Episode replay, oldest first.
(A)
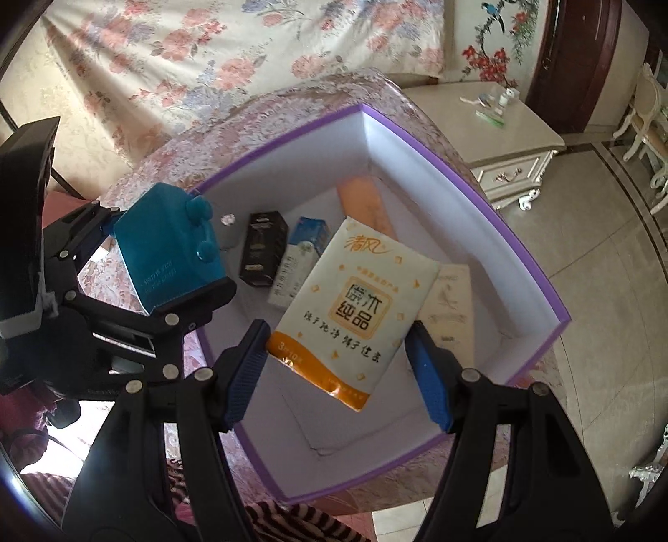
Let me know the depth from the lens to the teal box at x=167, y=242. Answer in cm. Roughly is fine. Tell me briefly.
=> About 12 centimetres from the camera.
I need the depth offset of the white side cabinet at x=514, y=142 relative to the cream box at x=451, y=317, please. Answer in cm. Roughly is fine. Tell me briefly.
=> by 43 centimetres
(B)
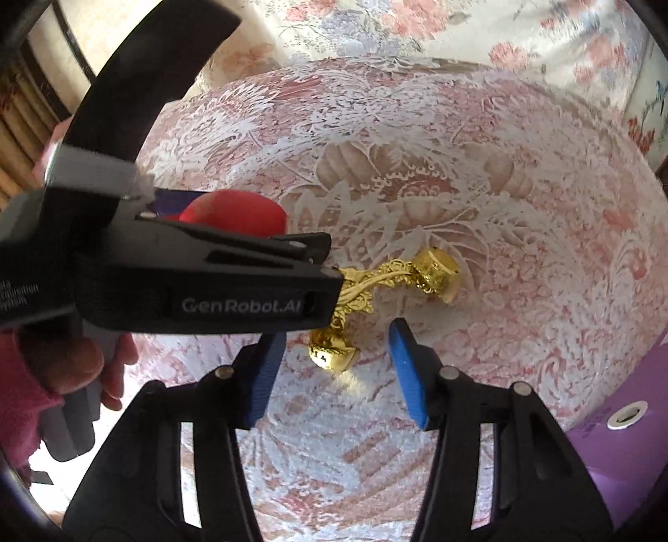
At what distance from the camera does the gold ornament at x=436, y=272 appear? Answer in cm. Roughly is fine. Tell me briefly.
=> Around 11 centimetres.
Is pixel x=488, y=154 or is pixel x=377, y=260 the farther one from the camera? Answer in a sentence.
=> Pixel x=488, y=154 sits farther back.
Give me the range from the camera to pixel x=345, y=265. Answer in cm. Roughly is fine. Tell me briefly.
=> Approximately 14 centimetres.
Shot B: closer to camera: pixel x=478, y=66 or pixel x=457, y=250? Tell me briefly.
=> Pixel x=457, y=250, it seems.
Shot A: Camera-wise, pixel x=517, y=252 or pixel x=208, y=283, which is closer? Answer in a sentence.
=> Pixel x=208, y=283 is in front.
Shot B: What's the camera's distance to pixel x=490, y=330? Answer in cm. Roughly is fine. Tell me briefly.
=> 12 centimetres.
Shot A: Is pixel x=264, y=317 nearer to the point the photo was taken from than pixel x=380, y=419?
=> nope
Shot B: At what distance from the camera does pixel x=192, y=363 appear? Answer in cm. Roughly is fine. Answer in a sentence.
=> It's roughly 13 centimetres from the lens.
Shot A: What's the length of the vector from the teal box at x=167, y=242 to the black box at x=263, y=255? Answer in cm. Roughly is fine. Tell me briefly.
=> 15 centimetres
